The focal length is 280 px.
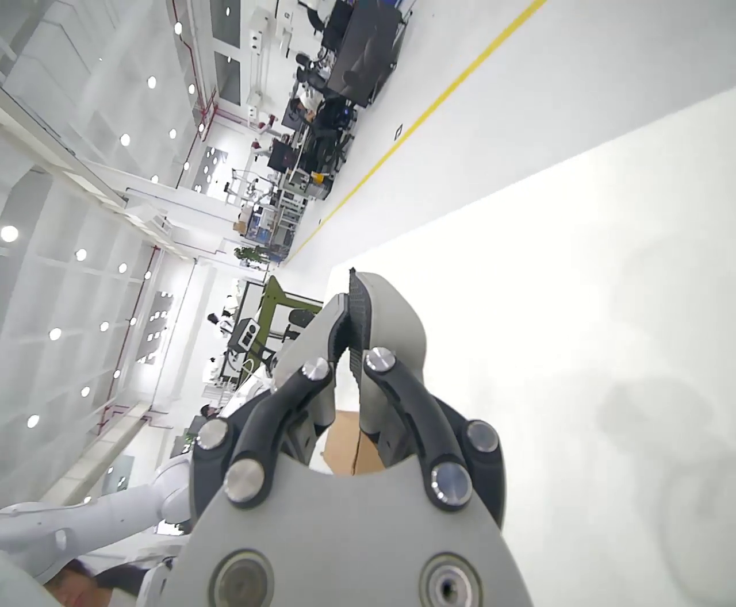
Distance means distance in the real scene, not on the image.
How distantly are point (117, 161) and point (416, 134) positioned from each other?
192.04 inches

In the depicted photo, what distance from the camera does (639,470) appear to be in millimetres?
146

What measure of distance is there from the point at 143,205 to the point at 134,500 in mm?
5053

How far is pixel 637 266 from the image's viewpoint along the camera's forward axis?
17.5 cm

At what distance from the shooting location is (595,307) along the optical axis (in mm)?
195

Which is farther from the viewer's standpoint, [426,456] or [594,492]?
[594,492]

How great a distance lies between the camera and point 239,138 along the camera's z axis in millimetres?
5647

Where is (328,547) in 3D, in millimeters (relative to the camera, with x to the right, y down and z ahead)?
(-6, 45, 45)

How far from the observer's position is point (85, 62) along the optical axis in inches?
122.83

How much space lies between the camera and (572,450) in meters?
0.184

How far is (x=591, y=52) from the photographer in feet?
2.947

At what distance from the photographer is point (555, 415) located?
0.662 feet

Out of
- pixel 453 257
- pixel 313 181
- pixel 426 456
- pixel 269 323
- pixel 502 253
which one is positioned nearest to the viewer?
pixel 426 456

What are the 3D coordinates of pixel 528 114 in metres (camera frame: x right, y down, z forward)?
(0.699, -0.742, 1.125)

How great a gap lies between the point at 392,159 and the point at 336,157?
5.259 ft

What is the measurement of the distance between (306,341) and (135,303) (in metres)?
6.930

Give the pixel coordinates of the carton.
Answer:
(345, 441)

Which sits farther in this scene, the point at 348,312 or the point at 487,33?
the point at 487,33
